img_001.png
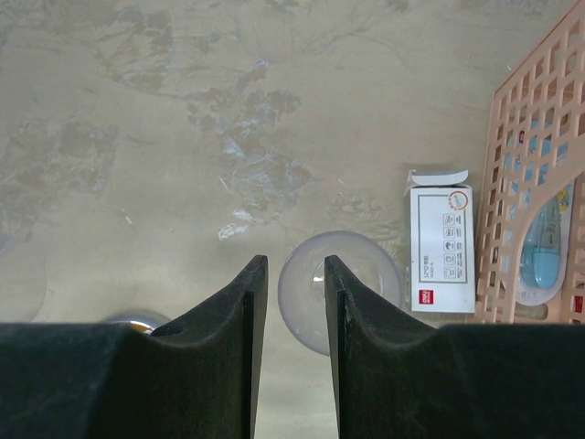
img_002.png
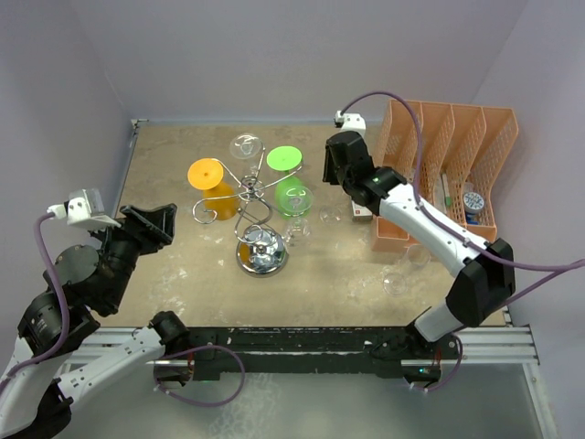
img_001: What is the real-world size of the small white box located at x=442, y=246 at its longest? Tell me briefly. Roughly 11.1 centimetres at its longest.
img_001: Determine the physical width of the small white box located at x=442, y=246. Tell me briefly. 5.4 centimetres or so.
